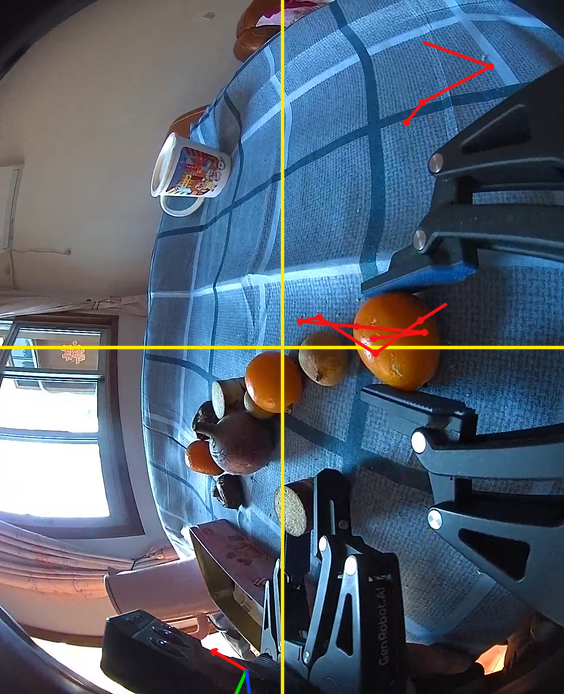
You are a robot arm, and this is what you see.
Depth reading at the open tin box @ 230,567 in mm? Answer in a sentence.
From the lens, the open tin box @ 230,567 is about 181 millimeters away.
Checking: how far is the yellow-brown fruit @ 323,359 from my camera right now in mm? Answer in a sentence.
The picture puts the yellow-brown fruit @ 323,359 at a depth of 134 millimeters.
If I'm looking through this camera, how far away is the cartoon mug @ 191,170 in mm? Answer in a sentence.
In camera coordinates, the cartoon mug @ 191,170 has a depth of 273 millimeters.
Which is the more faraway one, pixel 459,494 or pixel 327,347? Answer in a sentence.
Depth comparison of pixel 459,494 and pixel 327,347: the farther is pixel 327,347.
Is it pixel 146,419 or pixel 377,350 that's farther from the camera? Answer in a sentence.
Comparing pixel 146,419 with pixel 377,350, the object at greater depth is pixel 146,419.
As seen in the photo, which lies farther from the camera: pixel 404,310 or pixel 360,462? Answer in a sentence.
Of pixel 404,310 and pixel 360,462, the camera is farther from pixel 360,462.
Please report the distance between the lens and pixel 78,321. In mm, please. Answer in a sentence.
The estimated depth of pixel 78,321 from the camera is 1686 millimeters.
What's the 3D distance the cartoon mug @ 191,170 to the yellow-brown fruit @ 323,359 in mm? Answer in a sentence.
The distance of the cartoon mug @ 191,170 from the yellow-brown fruit @ 323,359 is about 311 millimeters.
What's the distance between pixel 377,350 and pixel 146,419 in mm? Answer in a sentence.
Measured in 3D, the distance from pixel 377,350 to pixel 146,419 is 452 millimeters.
